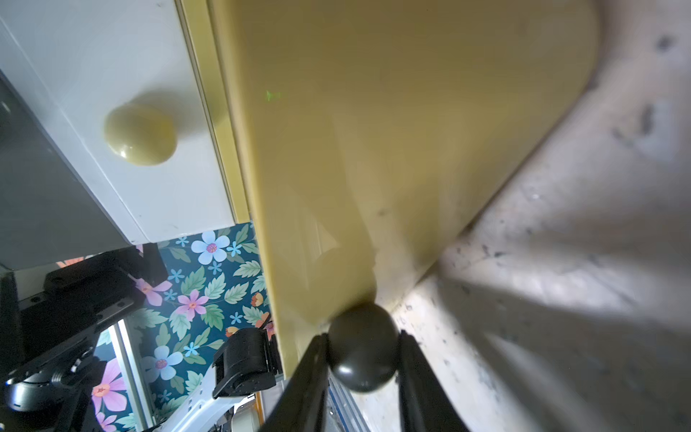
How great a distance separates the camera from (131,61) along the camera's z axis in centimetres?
11.3

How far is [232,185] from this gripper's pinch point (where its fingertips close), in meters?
0.143

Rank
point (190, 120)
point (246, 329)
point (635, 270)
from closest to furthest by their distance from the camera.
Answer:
point (635, 270), point (190, 120), point (246, 329)

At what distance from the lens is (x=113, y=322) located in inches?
9.70

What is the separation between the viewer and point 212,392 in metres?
0.369

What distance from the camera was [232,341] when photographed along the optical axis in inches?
16.12

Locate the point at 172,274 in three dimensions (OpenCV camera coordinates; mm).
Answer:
(-485, 157, 639)

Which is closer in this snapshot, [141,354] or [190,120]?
[190,120]

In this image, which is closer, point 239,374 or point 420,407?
point 420,407

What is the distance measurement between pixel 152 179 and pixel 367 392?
0.553 ft

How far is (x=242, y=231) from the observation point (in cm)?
70.4

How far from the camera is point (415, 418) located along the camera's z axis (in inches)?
2.60

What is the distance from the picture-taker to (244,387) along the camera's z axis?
37.4 cm

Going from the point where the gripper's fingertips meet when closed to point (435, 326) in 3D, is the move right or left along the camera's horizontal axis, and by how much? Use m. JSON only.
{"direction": "right", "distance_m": 0.034}

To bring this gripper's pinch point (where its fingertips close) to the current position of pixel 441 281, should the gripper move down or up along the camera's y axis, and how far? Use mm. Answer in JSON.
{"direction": "up", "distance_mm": 25}

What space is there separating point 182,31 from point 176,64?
0.050ft

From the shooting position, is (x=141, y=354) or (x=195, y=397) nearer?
(x=195, y=397)

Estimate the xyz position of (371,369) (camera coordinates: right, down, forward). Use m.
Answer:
(0.005, 0.049, 0.080)

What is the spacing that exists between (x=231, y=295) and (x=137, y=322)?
0.709ft

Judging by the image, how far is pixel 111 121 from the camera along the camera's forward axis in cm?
11.4

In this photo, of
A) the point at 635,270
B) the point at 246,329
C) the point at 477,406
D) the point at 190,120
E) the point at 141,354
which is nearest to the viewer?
the point at 635,270

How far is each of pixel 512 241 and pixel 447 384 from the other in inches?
2.89

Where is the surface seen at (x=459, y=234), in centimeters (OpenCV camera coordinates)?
(3.5, 0.8, 8.3)

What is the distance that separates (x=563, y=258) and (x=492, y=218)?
0.019 meters

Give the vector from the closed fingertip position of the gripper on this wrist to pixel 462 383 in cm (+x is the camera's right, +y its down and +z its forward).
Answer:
(4.2, 1.4, 0.1)

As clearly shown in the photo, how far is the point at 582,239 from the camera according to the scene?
0.053 metres

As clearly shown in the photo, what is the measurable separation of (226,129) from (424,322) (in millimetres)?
154
